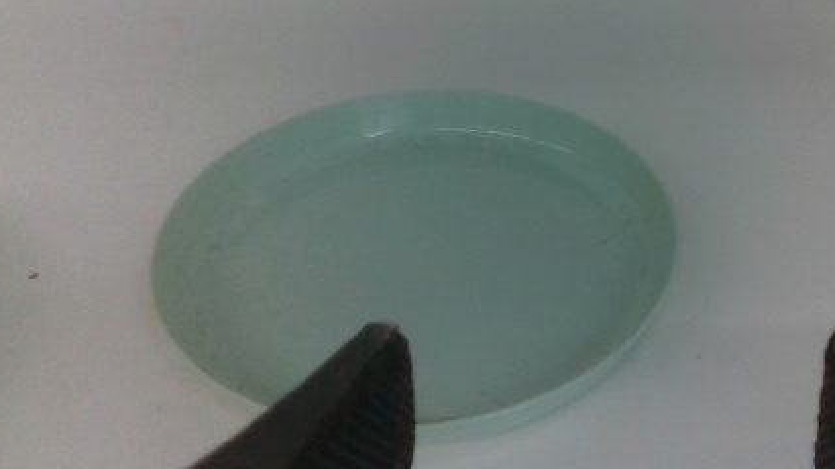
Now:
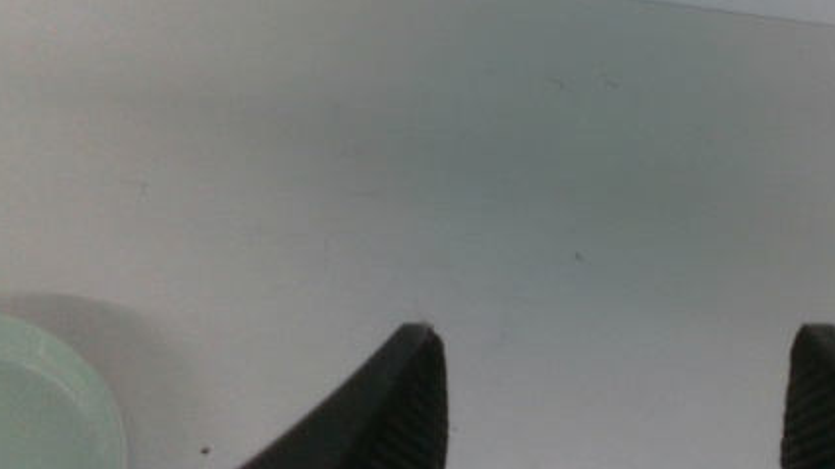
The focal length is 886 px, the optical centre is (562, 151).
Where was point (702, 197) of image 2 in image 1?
[552, 47]
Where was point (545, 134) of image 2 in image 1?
[388, 21]
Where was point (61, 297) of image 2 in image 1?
out of view
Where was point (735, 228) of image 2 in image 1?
[588, 63]
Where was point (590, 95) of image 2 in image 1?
out of view
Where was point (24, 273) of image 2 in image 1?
out of view
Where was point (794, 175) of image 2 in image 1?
[639, 26]
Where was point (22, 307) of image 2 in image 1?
out of view
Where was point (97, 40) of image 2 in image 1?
out of view
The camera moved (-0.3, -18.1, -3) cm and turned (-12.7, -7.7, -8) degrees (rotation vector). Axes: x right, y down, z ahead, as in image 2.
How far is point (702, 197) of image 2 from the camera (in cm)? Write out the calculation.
Match in image 1: (552, 47)
Lens distortion: small
With the camera's turn undone = (552, 47) rotated by (12.7, 7.7, 8) degrees = (704, -154)
Disparity in y = -154 − 197 = -351 px
Pixels from centre = -154 − 151 = -305 px
Depth = (focal length × move down − pixels from centre × move ahead) ÷ disparity = (886 × (-18.1) − (-305) × (-3)) ÷ (-351) = (-16036.6 − 915) ÷ (-351) = -16951.6 ÷ (-351) = 48.3 cm
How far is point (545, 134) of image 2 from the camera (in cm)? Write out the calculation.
Match in image 1: (388, 21)
Lens distortion: small
With the camera's turn undone = (388, 21) rotated by (12.7, 7.7, 8) degrees = (537, -202)
Disparity in y = -202 − 134 = -336 px
Pixels from centre = -202 − 151 = -353 px
Depth = (focal length × move down − pixels from centre × move ahead) ÷ disparity = (886 × (-18.1) − (-353) × (-3)) ÷ (-336) = (-16036.6 − 1059) ÷ (-336) = -17095.6 ÷ (-336) = 50.9 cm
